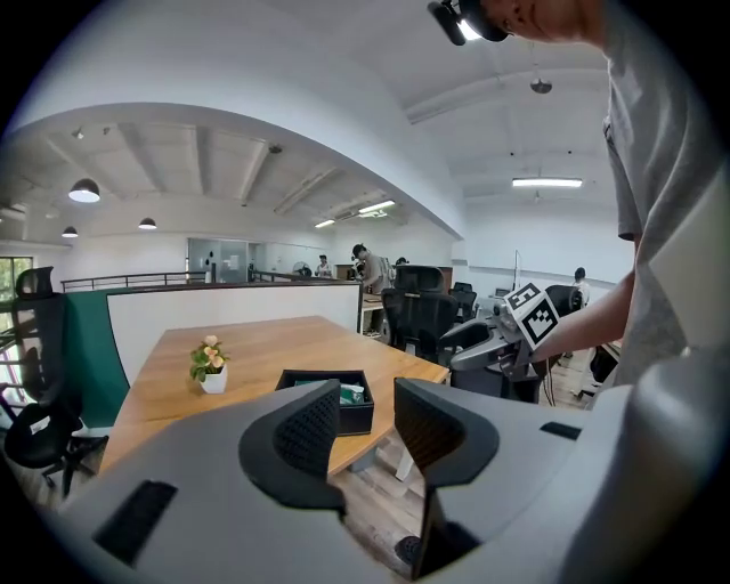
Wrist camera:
<question>Judge whether the point at (x=242, y=152) lies more than 2 m away from the camera.</question>
<answer>Yep.</answer>
<question>Looking at this photo, what's the depth of the point at (x=414, y=235)?</question>
<answer>About 4.7 m.</answer>
<question>How much depth separates the box seen at (x=347, y=392) from the point at (x=483, y=274)?</question>
<answer>About 3.3 m.</answer>
